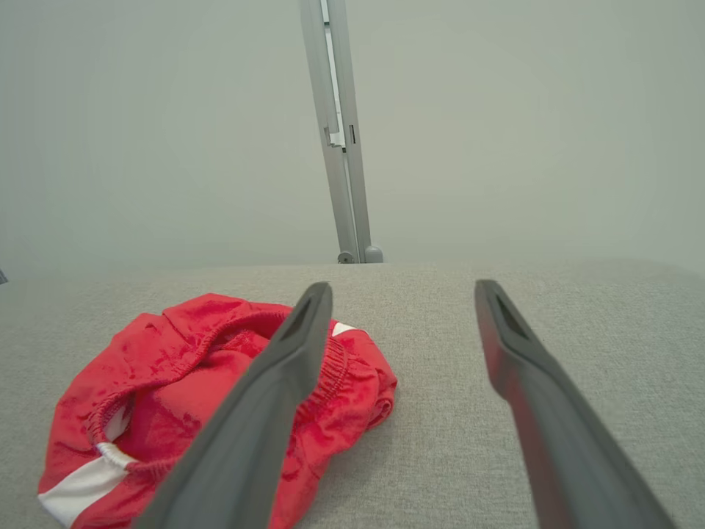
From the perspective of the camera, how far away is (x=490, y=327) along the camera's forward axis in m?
0.09

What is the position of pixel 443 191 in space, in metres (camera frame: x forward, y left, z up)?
(0.727, -0.189, 0.150)

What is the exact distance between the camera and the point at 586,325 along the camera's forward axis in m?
0.32

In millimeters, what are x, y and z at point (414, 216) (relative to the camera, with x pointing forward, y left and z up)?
(766, -134, 103)

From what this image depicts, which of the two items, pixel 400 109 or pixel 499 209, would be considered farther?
pixel 499 209

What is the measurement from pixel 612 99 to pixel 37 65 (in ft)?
3.60

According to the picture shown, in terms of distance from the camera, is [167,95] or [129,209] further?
[129,209]

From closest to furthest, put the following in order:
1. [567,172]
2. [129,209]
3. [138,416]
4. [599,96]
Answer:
[138,416] < [599,96] < [567,172] < [129,209]

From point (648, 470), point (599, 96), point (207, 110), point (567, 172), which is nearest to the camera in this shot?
point (648, 470)

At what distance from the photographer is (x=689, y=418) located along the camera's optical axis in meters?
0.23

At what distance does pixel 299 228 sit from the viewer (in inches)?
32.23

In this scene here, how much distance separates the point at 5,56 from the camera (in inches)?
29.45

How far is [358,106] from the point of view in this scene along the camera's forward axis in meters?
0.68

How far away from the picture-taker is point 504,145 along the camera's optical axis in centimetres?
66.0

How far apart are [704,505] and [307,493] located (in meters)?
0.23

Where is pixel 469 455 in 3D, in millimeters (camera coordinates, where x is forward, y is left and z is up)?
(231, -77, -126)

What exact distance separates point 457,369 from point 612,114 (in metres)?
0.60

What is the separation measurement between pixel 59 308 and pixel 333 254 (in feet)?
1.58

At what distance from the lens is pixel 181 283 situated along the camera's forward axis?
50.2cm

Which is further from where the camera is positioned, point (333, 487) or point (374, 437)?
point (374, 437)

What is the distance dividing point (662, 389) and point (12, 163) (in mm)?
1227

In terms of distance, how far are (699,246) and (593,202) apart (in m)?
0.25

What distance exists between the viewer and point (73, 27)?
69.9cm
